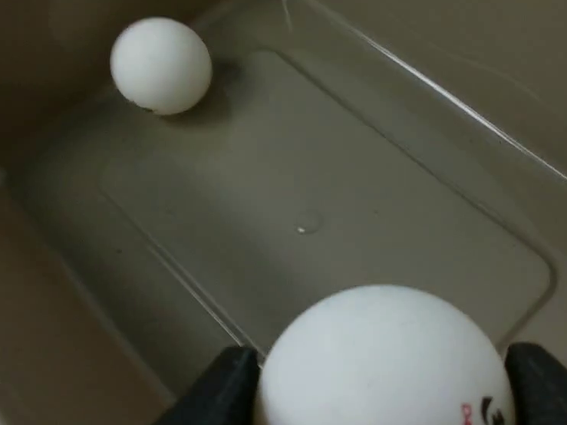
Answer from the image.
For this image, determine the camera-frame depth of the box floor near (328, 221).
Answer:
27.5 centimeters
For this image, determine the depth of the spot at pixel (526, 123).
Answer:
27.1 centimeters
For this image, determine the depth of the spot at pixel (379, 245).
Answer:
26.5 centimeters
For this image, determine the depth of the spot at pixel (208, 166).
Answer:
29.9 centimeters
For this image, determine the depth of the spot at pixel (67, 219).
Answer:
29.7 centimeters
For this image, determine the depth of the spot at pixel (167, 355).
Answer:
25.8 centimeters
